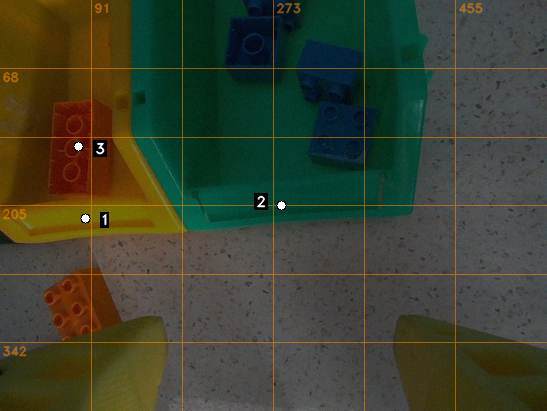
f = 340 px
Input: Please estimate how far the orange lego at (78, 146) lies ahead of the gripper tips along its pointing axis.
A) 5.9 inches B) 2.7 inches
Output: A) 5.9 inches
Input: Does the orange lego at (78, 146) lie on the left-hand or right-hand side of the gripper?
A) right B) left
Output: B) left
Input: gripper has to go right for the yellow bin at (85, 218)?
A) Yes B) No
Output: B) No
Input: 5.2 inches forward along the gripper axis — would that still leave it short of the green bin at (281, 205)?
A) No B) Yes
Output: A) No
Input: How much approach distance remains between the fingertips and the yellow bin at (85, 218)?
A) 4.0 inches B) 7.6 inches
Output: A) 4.0 inches
